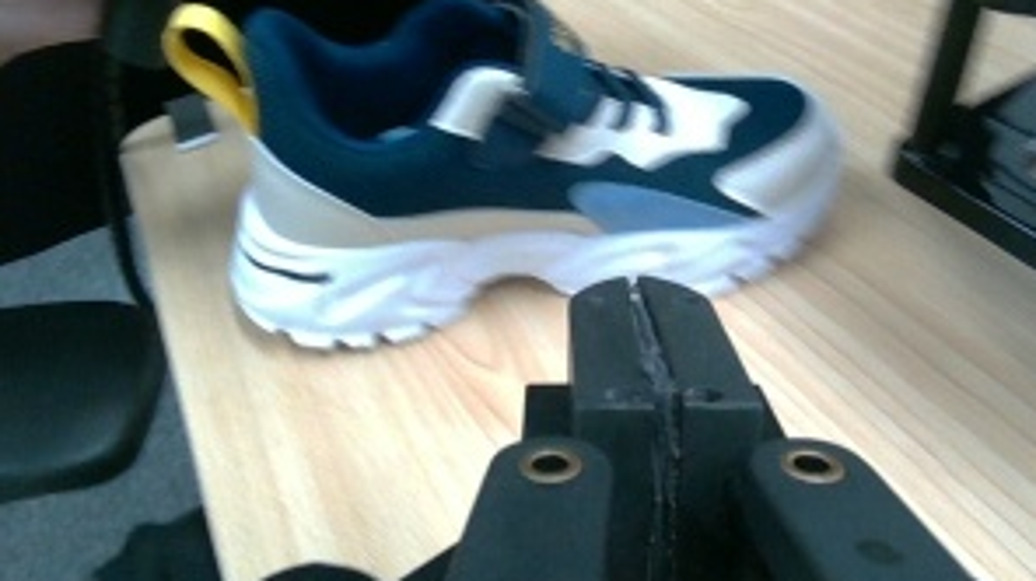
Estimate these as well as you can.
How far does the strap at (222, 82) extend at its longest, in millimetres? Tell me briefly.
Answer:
The estimate for the length of the strap at (222, 82) is 33 mm.
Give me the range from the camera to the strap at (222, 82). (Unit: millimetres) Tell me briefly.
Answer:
The camera is separated from the strap at (222, 82) by 237 mm.
